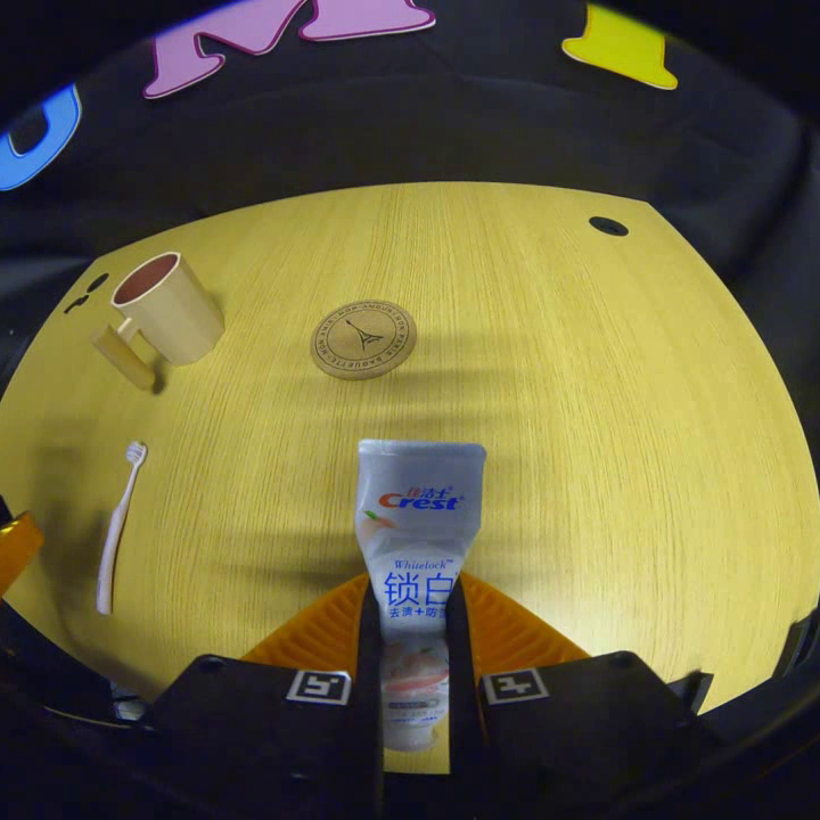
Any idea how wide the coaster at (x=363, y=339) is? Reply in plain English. Around 9.0 centimeters, I'd say.
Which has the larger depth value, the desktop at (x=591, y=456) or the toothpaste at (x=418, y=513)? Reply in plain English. The desktop is further away.
